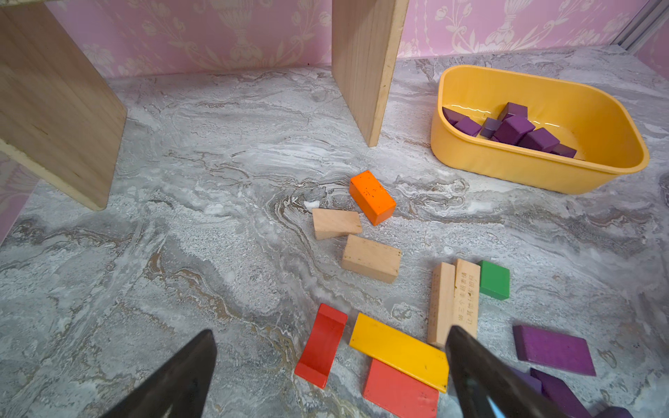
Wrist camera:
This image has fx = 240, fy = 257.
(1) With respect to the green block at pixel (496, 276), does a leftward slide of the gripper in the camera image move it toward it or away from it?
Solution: Away from it.
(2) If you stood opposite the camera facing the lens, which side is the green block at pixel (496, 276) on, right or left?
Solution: Left.
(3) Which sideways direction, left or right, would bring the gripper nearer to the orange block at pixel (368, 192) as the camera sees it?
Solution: Right.
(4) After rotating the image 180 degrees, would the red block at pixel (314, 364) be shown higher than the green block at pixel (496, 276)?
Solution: Yes.
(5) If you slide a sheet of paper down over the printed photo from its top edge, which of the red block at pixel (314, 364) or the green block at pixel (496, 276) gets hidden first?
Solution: The green block.
